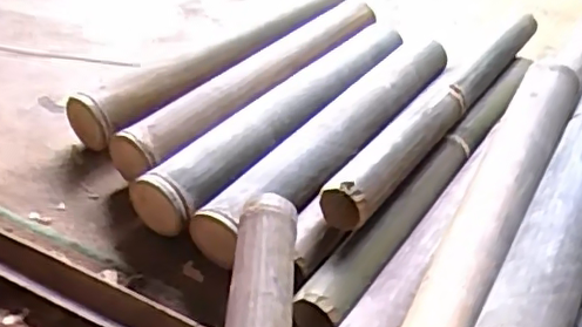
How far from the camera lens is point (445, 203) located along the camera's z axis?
2.569 feet

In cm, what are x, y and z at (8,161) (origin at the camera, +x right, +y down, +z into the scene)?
(-36.1, -0.3, 87.5)

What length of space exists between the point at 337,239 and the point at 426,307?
6.28 inches

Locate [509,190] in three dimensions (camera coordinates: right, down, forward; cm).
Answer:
(22.9, 2.8, 70.8)

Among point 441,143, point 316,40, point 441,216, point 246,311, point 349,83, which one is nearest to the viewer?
point 246,311

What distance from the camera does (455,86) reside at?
0.934 metres

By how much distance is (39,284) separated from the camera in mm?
717

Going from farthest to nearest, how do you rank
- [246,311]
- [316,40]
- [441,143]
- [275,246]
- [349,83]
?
1. [316,40]
2. [349,83]
3. [441,143]
4. [275,246]
5. [246,311]

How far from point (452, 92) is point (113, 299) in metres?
0.514

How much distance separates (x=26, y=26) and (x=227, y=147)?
1.672 feet

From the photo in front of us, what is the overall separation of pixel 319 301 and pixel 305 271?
50mm

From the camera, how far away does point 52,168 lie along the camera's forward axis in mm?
875

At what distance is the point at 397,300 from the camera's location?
2.149ft

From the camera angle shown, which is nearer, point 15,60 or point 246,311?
point 246,311

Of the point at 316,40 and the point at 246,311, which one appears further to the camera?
the point at 316,40

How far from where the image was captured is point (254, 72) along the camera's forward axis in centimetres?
101.4

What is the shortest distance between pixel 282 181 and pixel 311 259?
108 mm

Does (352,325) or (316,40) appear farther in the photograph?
(316,40)

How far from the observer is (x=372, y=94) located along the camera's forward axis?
3.189ft

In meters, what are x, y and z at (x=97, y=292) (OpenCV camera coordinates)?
(-0.200, 0.134, 0.709)

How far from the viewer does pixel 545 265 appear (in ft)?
1.843

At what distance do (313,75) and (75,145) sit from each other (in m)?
0.350

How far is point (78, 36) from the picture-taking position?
1132mm
